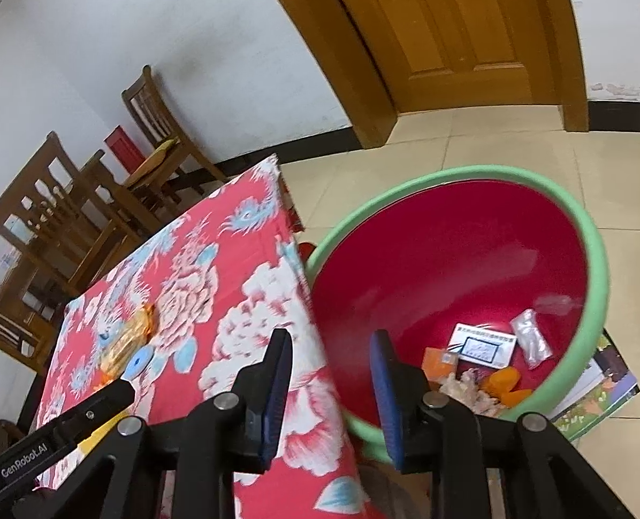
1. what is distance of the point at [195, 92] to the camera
1.55 m.
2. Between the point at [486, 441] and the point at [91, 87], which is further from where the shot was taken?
The point at [91, 87].
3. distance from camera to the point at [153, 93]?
1.48 m.
